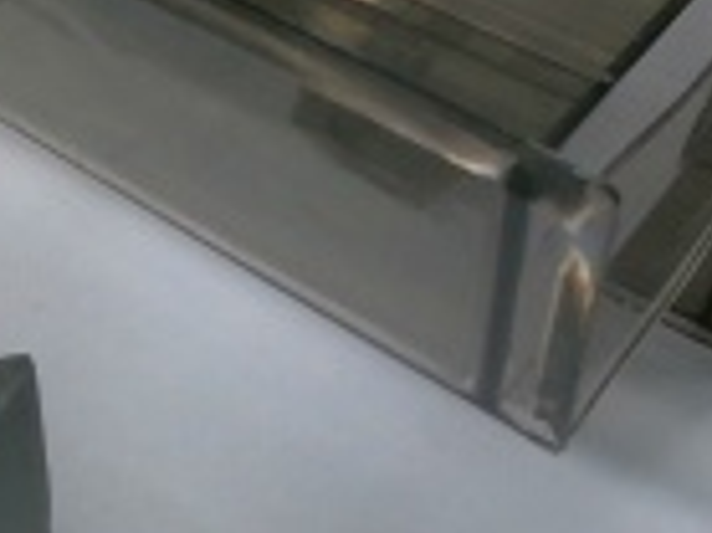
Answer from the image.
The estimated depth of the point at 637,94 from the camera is 0.08 meters.
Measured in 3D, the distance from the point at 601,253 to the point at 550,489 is 0.10 meters.
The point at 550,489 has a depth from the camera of 0.16 meters.
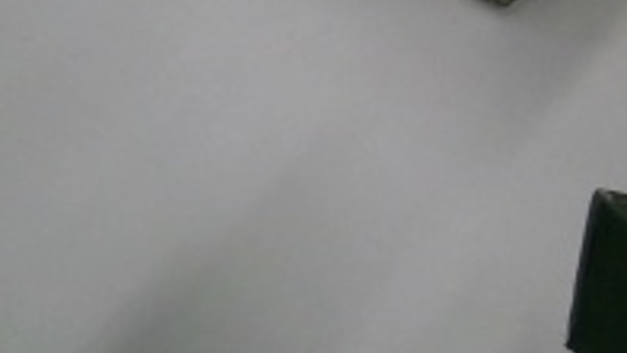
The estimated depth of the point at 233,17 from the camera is 0.18 meters.
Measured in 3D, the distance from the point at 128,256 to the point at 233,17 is 0.07 meters.
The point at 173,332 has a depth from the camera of 0.14 meters.
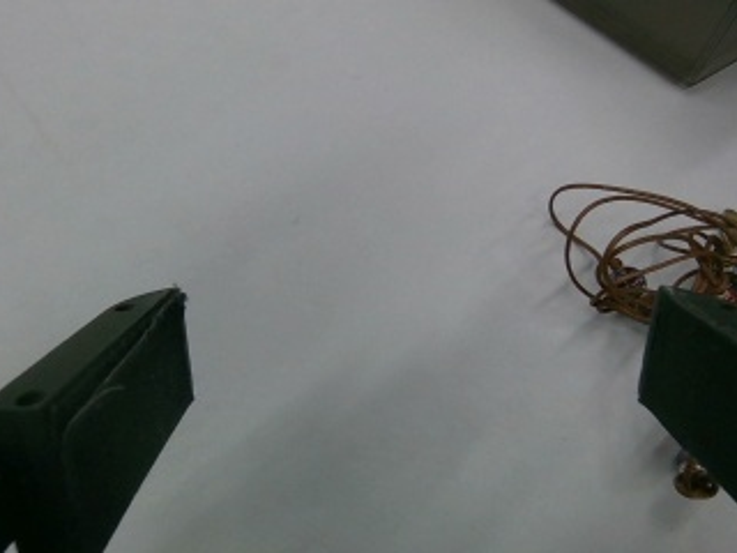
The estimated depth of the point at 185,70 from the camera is 0.20 meters.
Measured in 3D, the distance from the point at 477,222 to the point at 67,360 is 0.13 meters.
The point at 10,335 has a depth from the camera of 0.15 meters.
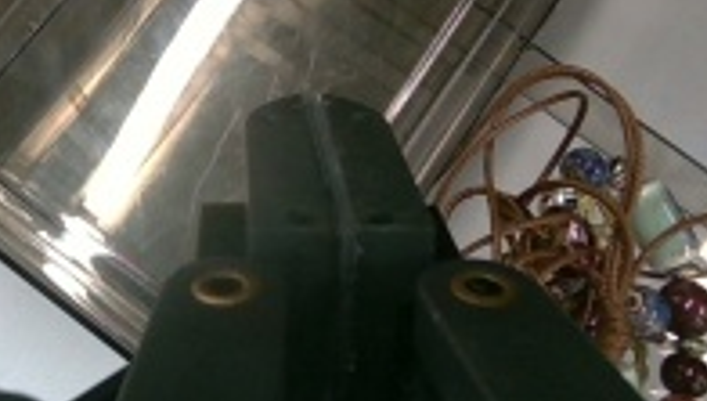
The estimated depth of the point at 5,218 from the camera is 0.11 meters.
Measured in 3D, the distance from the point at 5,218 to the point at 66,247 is 0.01 meters.
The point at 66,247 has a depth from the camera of 0.11 meters.
